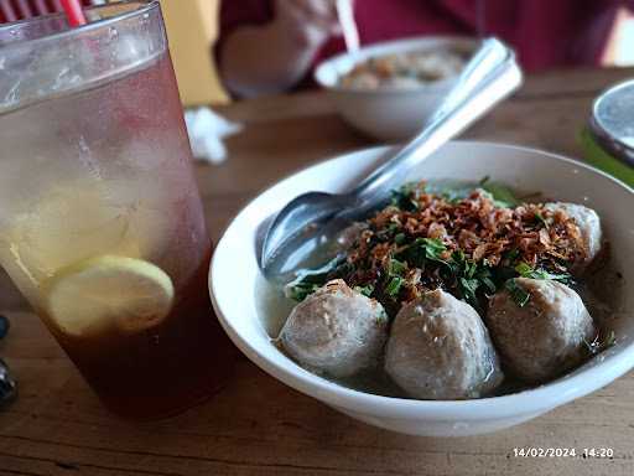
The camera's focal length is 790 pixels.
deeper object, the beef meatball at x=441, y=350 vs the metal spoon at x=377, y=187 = metal spoon
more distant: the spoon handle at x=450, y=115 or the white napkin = white napkin
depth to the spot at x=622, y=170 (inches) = 14.9
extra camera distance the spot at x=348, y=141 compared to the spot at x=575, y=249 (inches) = 8.0
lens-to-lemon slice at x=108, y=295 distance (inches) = 11.7
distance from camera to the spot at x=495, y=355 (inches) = 11.2
